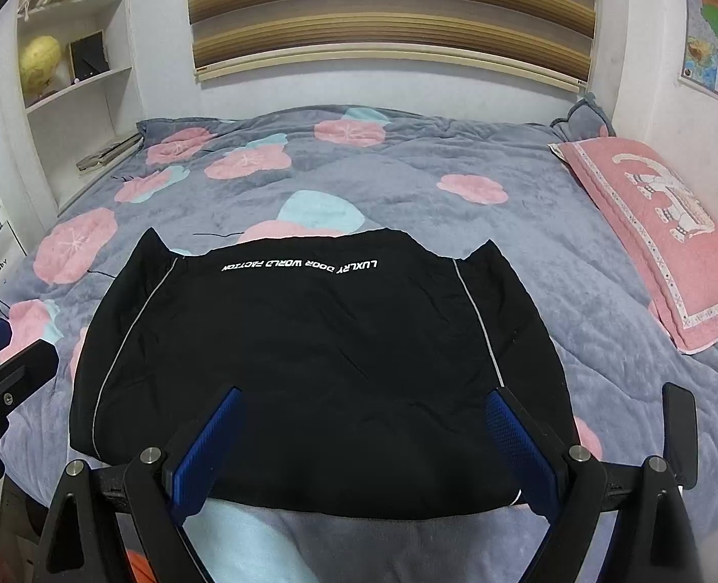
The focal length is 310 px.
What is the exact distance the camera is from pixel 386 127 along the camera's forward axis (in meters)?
0.903

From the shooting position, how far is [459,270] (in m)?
0.381

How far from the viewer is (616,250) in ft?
1.537

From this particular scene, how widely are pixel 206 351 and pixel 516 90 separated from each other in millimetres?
1247

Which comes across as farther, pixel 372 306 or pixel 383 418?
pixel 372 306

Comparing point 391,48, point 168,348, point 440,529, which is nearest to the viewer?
point 440,529

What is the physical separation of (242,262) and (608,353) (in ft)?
1.697

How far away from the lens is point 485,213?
0.580 metres

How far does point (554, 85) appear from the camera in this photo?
80.5 centimetres

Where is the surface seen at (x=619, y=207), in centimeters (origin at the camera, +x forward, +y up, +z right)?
(49.8, 19.5, 58.4)

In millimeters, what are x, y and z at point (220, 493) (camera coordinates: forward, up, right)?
(198, -165, -116)

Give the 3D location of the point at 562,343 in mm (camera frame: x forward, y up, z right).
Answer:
(348, -68, 271)

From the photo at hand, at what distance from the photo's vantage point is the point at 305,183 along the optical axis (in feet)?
2.220

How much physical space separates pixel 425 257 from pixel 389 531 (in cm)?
31.2

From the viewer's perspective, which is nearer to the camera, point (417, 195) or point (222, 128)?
point (417, 195)

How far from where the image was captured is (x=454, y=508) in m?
0.190

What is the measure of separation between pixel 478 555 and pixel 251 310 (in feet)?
1.107

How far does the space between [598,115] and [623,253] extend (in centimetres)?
64.9

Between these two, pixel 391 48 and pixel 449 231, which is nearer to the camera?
pixel 449 231

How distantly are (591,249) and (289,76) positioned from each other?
1087 millimetres

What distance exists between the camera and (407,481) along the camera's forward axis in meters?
0.203

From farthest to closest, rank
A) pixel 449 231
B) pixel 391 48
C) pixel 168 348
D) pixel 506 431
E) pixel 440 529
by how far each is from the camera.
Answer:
pixel 391 48
pixel 449 231
pixel 168 348
pixel 440 529
pixel 506 431

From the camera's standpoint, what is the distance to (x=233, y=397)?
10.0 centimetres
